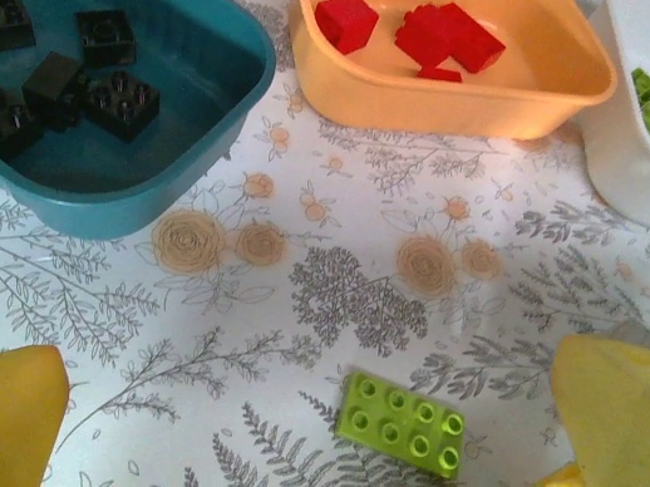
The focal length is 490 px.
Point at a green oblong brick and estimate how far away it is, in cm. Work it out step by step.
Position in the image: (402, 424)
Edge pixels: (342, 399), (461, 449)
Size in the image = √((461 - 342)² + (449 - 399)²) = 129 px
Actual size ≈ 6.6 cm
Distance = focal length · actual size / size in the image = 490 · 6.6 / 129 = 25.1 cm
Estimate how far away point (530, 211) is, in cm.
35.6
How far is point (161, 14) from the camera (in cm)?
32.0
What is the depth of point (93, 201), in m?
0.20
